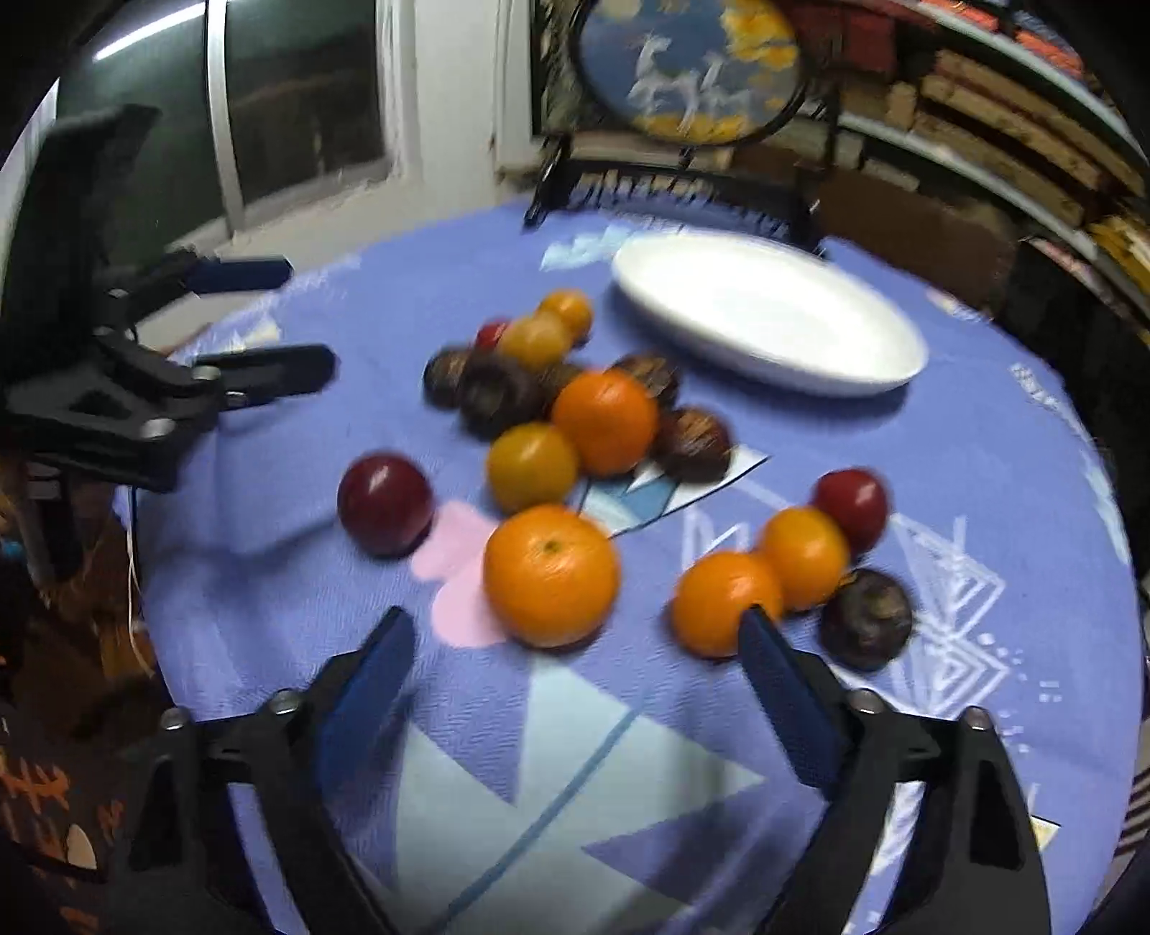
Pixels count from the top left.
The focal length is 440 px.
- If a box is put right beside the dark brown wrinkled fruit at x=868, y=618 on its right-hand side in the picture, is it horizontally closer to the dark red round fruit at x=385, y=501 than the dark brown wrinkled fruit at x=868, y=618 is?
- no
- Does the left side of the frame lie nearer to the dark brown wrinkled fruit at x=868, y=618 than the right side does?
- no
